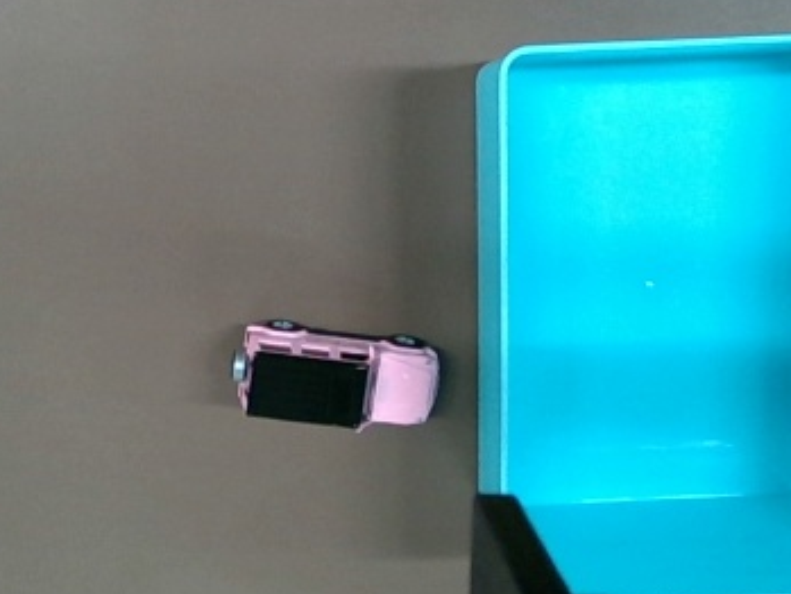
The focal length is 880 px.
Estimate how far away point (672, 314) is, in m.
0.569
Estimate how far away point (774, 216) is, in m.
0.558
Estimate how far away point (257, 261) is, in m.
0.566
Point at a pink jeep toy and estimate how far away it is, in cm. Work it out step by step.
Location: (298, 372)
Edges: (231, 364), (436, 388)
Size in pixels = sqrt((436 - 231)^2 + (388 - 364)^2) = 206 px
Real size ≈ 12.9 cm
Depth = focal length * real size / size in pixels = 880 * 12.9 / 206 = 55.1 cm
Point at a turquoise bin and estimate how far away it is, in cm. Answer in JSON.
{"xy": [719, 214], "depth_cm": 55.8}
